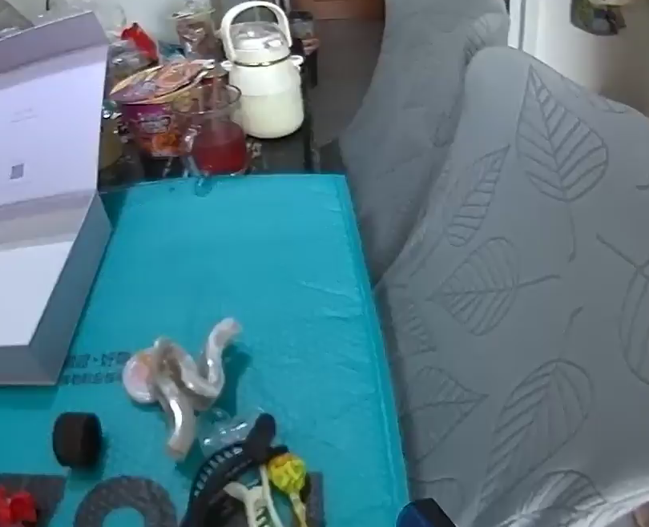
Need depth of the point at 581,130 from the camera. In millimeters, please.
roughly 405 mm
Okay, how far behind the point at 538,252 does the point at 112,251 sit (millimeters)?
roughly 93 mm
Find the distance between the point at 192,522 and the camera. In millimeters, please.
roughly 292 mm
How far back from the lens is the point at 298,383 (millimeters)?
roughly 389 mm
